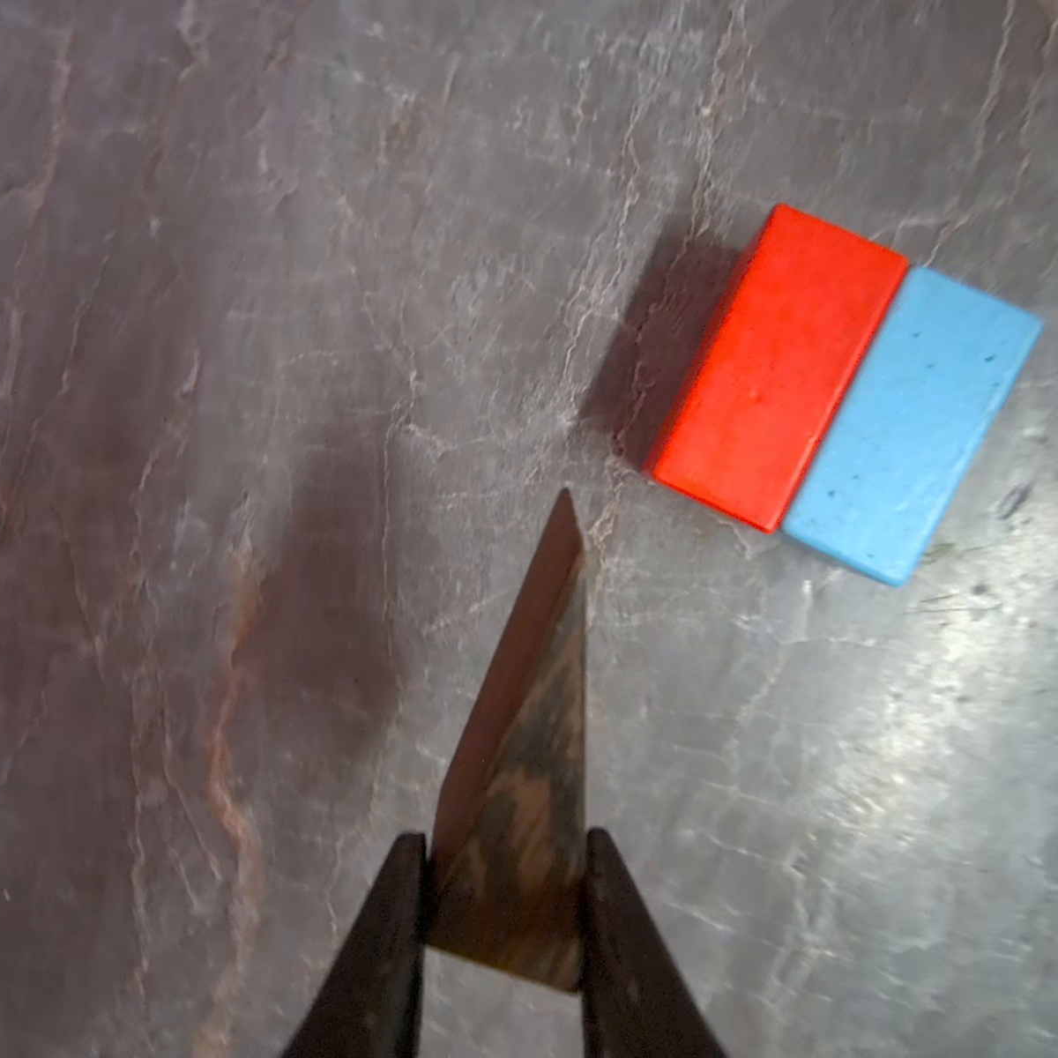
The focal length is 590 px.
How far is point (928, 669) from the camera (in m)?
0.153
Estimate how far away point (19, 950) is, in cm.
20.4
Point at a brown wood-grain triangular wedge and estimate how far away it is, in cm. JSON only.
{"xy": [510, 802], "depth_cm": 7.8}
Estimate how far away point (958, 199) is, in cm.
14.4
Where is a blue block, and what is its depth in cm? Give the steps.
Pixel: (951, 346)
Edge pixels: (847, 393), (972, 457)
Span in pixels = √((972 − 847)² + (457 − 393)²) = 140 px
Actual span ≈ 2.8 cm
Depth = focal length × actual span / span in pixels = 590 × 2.8 / 140 = 11.8 cm
